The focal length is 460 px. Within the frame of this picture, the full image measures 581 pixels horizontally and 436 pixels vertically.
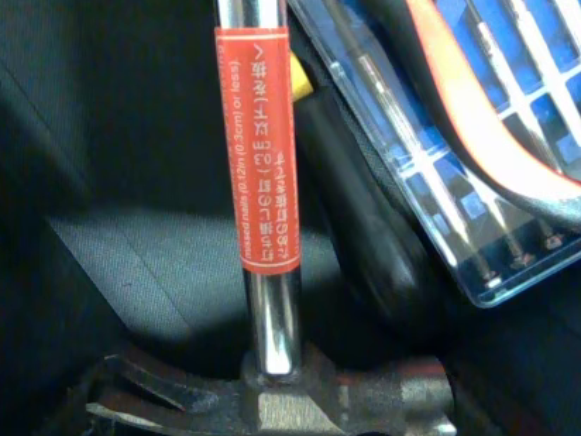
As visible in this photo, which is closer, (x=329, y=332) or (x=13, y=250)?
(x=13, y=250)

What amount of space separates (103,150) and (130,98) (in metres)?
0.017

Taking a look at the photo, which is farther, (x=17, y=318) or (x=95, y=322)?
(x=95, y=322)

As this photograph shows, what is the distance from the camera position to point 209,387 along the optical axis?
9.1 centimetres

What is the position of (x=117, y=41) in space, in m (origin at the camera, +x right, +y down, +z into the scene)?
(-0.048, -0.049, 0.126)

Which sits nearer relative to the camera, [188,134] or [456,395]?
[456,395]

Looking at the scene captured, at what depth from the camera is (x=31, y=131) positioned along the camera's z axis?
0.430ft

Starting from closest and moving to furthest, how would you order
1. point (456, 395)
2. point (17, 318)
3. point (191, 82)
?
point (456, 395) < point (17, 318) < point (191, 82)

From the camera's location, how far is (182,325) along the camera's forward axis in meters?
0.146

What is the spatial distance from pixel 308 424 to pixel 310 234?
0.066 meters

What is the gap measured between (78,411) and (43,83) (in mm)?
99

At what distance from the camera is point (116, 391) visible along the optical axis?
7.5 centimetres

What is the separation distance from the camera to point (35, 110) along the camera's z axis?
0.426 feet

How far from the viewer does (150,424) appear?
84 mm

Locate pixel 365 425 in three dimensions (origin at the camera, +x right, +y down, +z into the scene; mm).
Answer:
(13, 37, 81)

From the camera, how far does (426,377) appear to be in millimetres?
83

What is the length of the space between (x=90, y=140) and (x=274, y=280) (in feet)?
0.290

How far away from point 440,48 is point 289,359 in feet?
0.248

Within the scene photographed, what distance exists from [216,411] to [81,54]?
0.102m

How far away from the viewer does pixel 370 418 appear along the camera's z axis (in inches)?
3.22

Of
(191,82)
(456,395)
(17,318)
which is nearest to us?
(456,395)

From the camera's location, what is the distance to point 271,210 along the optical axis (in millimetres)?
67

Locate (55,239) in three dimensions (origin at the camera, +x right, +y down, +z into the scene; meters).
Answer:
(-0.072, 0.006, 0.137)
